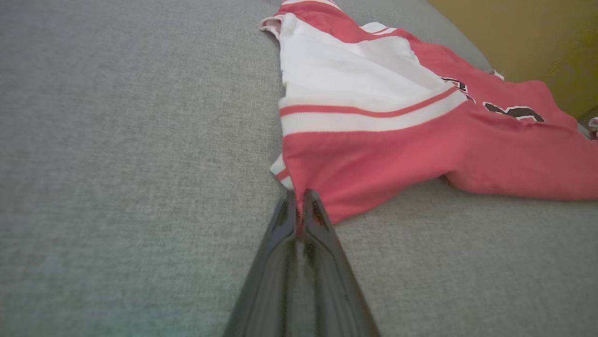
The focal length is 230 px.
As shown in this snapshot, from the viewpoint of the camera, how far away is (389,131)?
12.0 cm

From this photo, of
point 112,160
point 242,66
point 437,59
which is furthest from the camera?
point 437,59

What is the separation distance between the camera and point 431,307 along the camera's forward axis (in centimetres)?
9.3

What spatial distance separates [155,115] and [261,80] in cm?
6.4

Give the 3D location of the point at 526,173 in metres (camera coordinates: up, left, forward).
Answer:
(0.003, -0.156, 0.150)

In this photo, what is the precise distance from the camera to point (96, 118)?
3.65 inches

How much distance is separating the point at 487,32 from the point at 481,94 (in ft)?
2.214

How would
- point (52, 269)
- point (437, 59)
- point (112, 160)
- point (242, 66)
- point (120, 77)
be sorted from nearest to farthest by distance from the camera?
point (52, 269) → point (112, 160) → point (120, 77) → point (242, 66) → point (437, 59)

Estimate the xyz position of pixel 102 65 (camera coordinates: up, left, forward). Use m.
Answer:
(0.057, 0.099, 0.110)

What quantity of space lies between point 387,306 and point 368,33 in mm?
224

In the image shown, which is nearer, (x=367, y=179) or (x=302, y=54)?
(x=367, y=179)

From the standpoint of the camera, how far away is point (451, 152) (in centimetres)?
12.4

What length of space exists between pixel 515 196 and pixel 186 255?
8.17 inches

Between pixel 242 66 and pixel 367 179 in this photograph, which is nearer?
pixel 367 179

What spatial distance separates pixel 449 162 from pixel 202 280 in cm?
12.7

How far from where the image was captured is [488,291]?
0.106m

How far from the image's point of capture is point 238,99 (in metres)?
0.123

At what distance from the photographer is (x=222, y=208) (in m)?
0.088

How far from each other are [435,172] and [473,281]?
0.056m

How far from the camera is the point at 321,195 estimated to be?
0.338 feet

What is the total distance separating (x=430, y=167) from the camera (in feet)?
0.380

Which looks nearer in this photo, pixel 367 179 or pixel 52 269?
pixel 52 269

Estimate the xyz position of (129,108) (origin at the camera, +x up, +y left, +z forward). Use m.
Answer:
(0.031, 0.076, 0.100)
